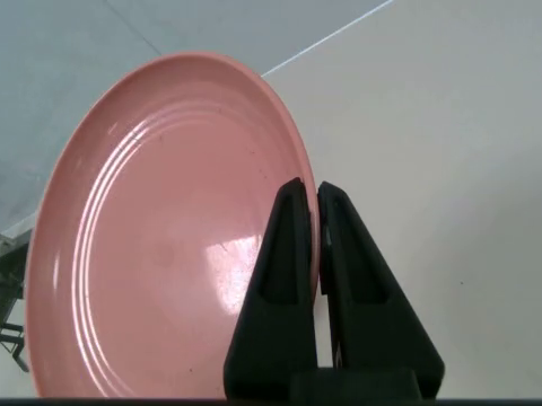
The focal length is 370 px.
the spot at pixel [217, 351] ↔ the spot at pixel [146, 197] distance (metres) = 0.080
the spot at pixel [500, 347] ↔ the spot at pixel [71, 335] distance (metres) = 0.264
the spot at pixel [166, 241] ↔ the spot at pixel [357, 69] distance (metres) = 0.450
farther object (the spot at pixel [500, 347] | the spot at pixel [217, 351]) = spot at pixel [500, 347]
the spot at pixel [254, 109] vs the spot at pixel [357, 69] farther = spot at pixel [357, 69]
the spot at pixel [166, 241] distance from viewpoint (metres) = 0.169
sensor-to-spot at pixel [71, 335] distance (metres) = 0.179
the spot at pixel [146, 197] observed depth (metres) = 0.179
